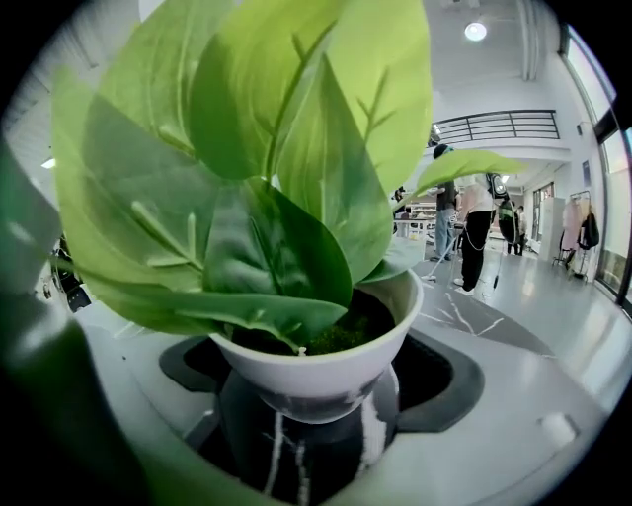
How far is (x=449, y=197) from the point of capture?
1877 mm

